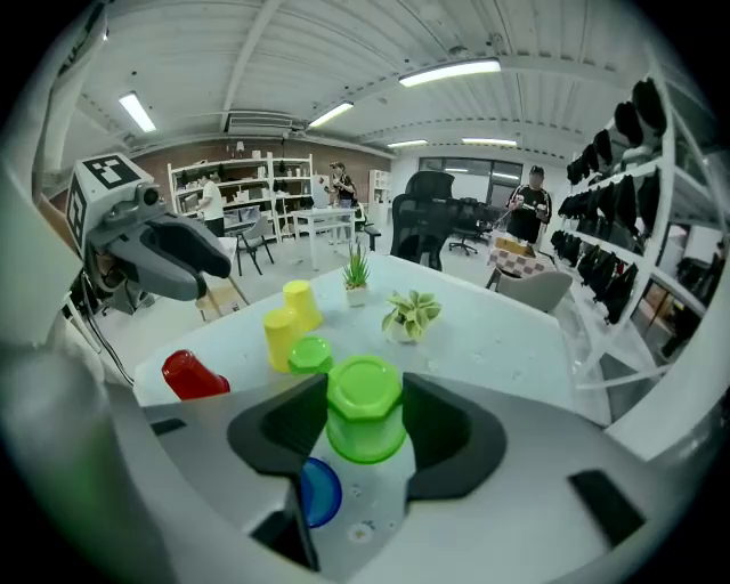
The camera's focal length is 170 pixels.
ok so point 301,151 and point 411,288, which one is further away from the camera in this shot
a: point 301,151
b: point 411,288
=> a: point 301,151
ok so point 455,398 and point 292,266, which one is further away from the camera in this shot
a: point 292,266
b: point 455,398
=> a: point 292,266
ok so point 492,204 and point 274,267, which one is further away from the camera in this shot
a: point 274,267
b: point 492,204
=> b: point 492,204
